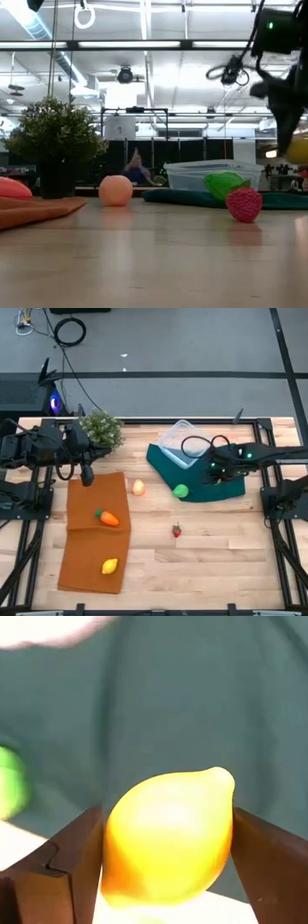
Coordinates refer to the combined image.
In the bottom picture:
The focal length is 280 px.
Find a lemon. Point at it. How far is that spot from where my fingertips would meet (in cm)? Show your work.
Where the fingertips would meet: pixel (164, 820), depth ~ 10.9 cm
Lemon: pixel (164, 839), depth ~ 8.4 cm
Ahead = object depth - fingertip depth = 8.4 - 10.9 = -2.5 cm
Right of the fingertips ~ -0.2 cm
Down from the fingertips ~ 0.2 cm
Total distance = sqrt(ahead**2 + right**2 + down**2) = sqrt((-2.5)**2 + (-0.2)**2 + 0.2**2) = 2.5 cm
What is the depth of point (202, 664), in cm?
17.2
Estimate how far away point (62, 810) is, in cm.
19.8
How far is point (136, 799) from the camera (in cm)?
9.0
